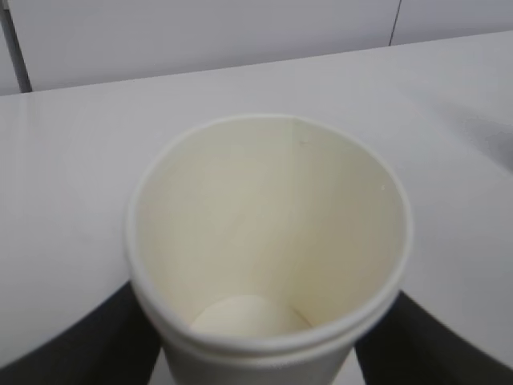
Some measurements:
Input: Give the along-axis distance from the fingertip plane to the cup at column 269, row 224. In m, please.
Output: 0.02 meters
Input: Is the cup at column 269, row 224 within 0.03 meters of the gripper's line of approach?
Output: Yep
